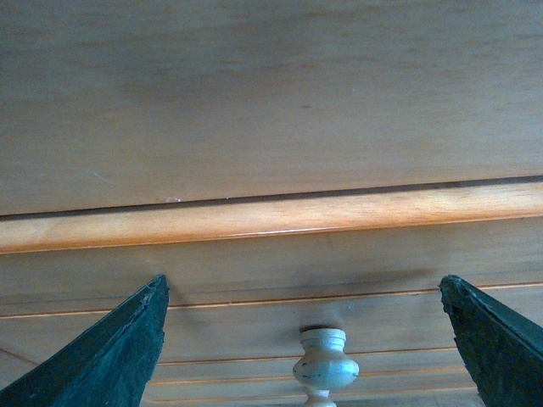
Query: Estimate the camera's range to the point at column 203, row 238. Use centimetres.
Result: About 8.4 cm.
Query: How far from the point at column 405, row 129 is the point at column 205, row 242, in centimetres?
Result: I get 5.3 cm.
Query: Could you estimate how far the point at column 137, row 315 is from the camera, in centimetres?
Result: Its depth is about 7.9 cm.
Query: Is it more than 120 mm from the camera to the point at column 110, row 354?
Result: no
